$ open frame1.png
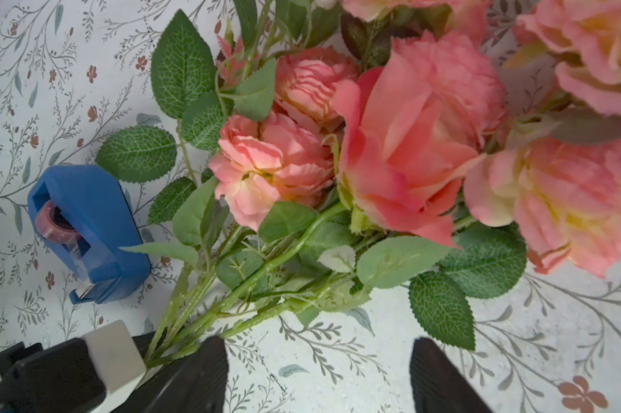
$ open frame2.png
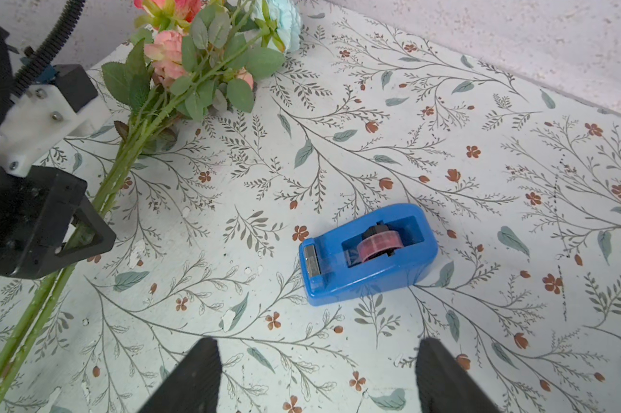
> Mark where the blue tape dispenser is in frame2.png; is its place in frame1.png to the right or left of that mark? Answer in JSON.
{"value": "left"}
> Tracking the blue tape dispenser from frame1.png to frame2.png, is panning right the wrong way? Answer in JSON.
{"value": "no"}
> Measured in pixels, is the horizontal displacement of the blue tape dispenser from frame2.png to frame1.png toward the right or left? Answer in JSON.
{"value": "left"}
